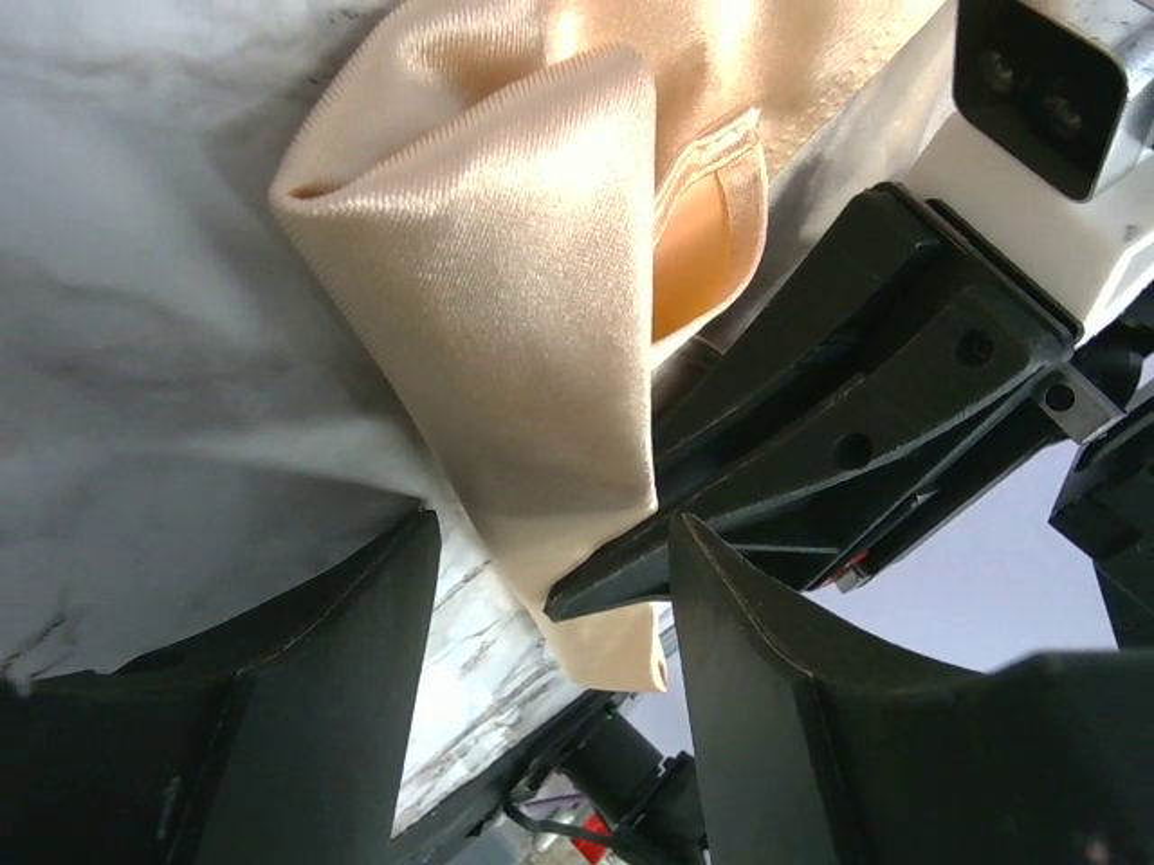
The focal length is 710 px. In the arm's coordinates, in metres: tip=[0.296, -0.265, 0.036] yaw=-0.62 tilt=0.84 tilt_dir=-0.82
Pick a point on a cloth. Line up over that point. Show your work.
Cloth: at (523, 184)
Spot straight below the gripper: (551, 530)
Error right in the image: about 0.001 m
Error up in the image: about 0.088 m
Image right, in the arm's axes = (cos(yaw), sin(yaw)) = (cos(-0.62), sin(-0.62)) = (0.814, -0.581)
Image up, in the arm's axes = (-sin(yaw), cos(yaw)) = (0.581, 0.814)
Move = error right * image right + error up * image up = 0.001 * (0.814, -0.581) + 0.088 * (0.581, 0.814) = (0.052, 0.071) m
New position = tip + move = (0.296, -0.265) + (0.052, 0.071) = (0.348, -0.194) m
Distance to move = sqrt(0.052^2 + 0.071^2) = 0.088 m
Already lined up (within 0.02 m)? 0.088 >= 0.02, so no
